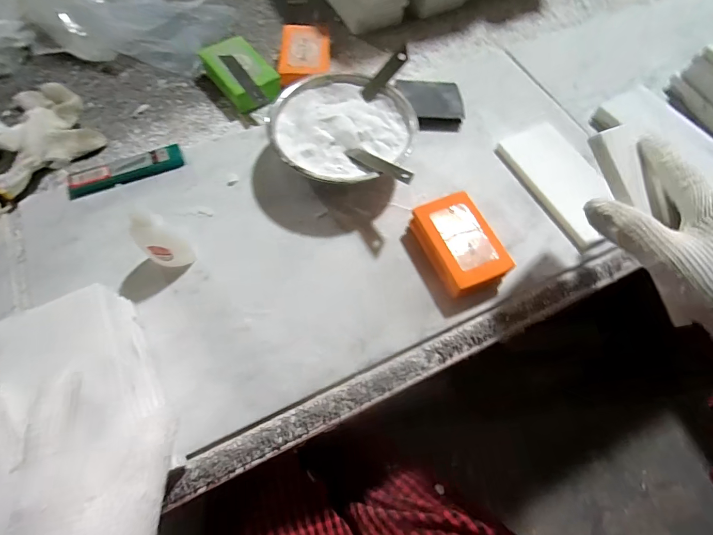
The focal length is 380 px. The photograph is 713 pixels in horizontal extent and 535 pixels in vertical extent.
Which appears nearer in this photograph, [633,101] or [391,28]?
[633,101]

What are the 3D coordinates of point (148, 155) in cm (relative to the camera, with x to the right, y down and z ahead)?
(-22.2, -11.9, 41.0)

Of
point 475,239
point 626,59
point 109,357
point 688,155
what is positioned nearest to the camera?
point 109,357

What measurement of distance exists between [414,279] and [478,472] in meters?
0.924

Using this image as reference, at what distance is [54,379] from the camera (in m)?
0.250

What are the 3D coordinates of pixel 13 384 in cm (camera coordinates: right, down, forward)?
(-22.4, 7.6, 25.0)

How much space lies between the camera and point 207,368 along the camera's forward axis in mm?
324

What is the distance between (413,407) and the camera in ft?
3.647

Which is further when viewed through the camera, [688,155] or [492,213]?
[688,155]

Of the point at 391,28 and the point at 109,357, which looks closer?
the point at 109,357

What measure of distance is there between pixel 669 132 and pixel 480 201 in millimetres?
246

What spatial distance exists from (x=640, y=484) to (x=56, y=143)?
1406 mm

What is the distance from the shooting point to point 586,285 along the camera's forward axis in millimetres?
390

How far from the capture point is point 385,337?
345mm

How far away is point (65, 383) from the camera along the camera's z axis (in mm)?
250

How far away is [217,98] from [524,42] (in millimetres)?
435

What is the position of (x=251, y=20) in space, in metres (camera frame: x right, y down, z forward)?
(-0.150, -0.353, 0.549)

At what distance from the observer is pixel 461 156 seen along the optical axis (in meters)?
0.441

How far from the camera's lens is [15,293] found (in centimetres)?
35.0

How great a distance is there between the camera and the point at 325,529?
427mm

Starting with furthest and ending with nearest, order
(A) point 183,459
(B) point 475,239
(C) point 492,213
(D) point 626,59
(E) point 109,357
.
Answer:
(D) point 626,59 > (C) point 492,213 > (B) point 475,239 > (A) point 183,459 > (E) point 109,357

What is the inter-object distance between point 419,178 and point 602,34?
1.345 ft

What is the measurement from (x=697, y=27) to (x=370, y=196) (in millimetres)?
593
